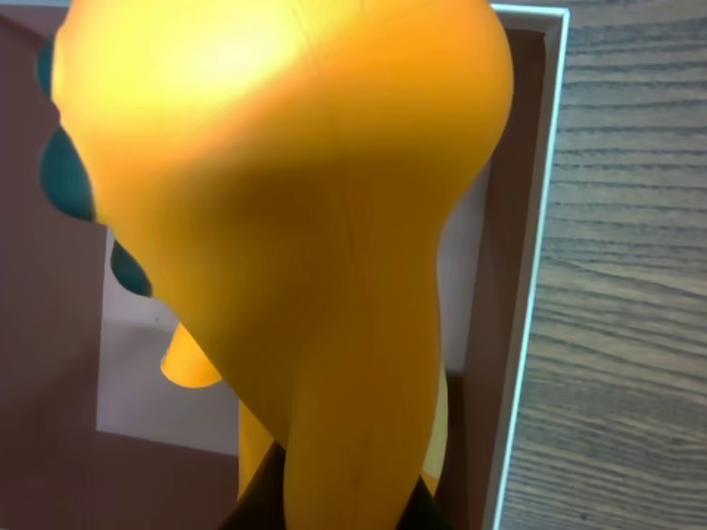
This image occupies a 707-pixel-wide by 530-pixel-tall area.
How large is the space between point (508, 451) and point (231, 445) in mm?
154

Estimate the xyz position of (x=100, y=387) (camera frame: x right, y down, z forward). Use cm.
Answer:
(-13.5, 6.6, 24.9)

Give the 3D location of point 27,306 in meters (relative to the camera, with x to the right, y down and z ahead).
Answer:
(-0.135, 0.017, 0.192)

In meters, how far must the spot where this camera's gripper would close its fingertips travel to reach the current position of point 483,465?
0.082

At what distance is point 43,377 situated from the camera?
0.680ft

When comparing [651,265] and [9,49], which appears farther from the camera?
[651,265]

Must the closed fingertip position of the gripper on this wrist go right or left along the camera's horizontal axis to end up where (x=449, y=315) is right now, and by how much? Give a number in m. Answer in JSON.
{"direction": "right", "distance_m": 0.049}

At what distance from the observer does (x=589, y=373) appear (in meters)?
0.223

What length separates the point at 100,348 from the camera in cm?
24.7

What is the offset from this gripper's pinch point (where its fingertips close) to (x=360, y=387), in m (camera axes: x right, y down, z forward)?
(0.005, -0.019, -0.033)

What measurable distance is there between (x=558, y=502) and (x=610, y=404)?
53mm

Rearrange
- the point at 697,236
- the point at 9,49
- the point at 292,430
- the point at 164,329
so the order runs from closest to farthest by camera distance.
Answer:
the point at 292,430
the point at 9,49
the point at 697,236
the point at 164,329

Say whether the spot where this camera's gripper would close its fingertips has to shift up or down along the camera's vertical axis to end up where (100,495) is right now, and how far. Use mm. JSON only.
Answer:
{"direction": "down", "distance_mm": 63}

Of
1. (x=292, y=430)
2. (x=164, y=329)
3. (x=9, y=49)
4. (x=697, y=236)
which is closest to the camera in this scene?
(x=292, y=430)

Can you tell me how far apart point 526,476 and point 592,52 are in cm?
19.6

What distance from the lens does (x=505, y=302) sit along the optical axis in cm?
15.2

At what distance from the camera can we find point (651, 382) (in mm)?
220

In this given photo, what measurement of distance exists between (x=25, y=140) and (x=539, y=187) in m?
0.186

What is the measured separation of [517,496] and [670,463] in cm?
7.0

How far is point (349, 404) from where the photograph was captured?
6.2 cm

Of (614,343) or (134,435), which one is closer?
(614,343)

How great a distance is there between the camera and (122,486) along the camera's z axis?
20.6cm

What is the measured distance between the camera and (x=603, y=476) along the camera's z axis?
226 mm

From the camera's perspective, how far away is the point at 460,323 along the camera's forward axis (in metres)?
0.227

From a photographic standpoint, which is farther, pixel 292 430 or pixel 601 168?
pixel 601 168

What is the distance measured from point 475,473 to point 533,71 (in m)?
0.134

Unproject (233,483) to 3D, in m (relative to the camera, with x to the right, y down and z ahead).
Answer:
(-0.056, 0.101, 0.219)
